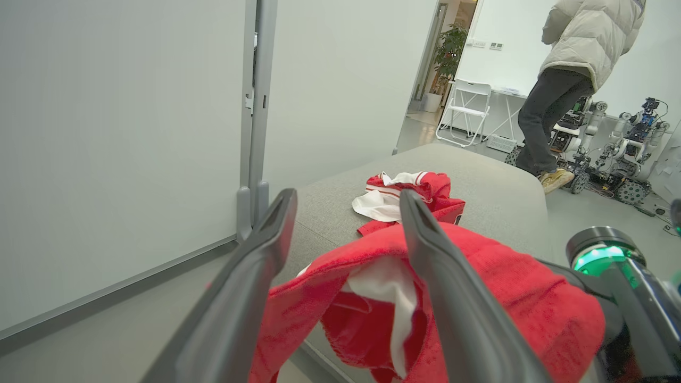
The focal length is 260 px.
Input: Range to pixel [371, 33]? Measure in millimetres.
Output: 931 millimeters
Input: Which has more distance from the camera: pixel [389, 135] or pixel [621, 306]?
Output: pixel [389, 135]
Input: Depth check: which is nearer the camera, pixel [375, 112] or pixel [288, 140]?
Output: pixel [288, 140]
